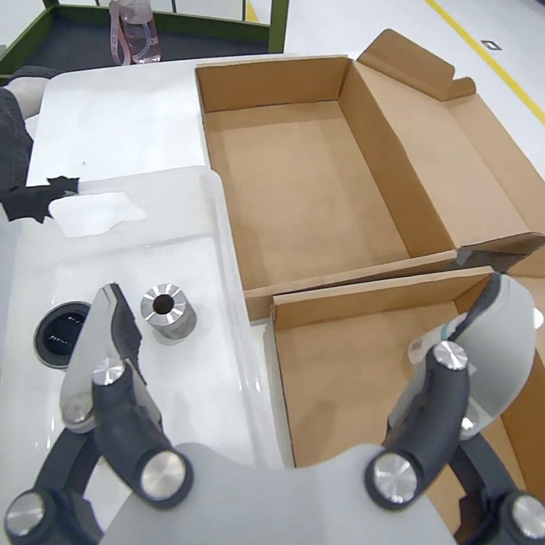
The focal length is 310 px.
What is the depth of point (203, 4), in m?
1.571
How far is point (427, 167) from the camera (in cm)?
35.0
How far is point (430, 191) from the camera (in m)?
0.324
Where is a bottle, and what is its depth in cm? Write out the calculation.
Pixel: (130, 7)
Edge pixels: (110, 12), (150, 8)
Apparent span = √((150 - 110)² + (12 - 8)²) = 40 px
Real span ≈ 9.3 cm
Distance = focal length · real span / apparent span = 310 · 9.3 / 40 = 72.1 cm
